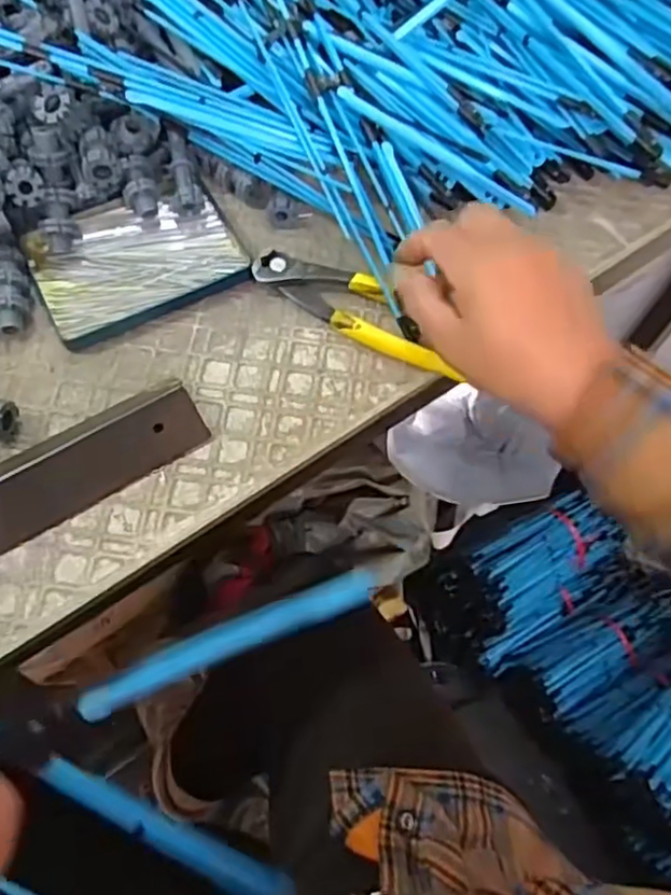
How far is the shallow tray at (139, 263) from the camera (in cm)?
45.3
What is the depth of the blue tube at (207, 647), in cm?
24.7
